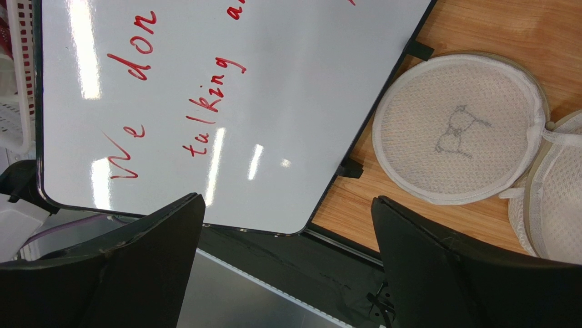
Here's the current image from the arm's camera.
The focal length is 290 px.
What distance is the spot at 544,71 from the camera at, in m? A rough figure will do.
0.27 m.
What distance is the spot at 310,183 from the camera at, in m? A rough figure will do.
0.35 m.
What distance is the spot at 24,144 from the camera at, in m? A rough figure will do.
0.44 m.
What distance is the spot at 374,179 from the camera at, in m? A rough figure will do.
0.37 m.
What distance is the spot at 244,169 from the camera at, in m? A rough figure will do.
0.32 m.
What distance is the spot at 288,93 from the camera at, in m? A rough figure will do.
0.28 m.
